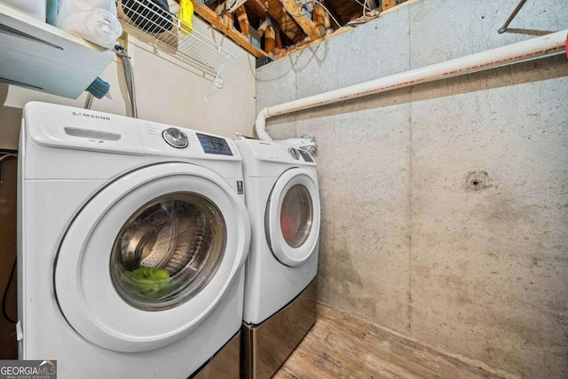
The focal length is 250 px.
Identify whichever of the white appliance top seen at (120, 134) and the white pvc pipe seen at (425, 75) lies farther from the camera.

The white pvc pipe.

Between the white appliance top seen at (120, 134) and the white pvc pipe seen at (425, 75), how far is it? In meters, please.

1.360 m.

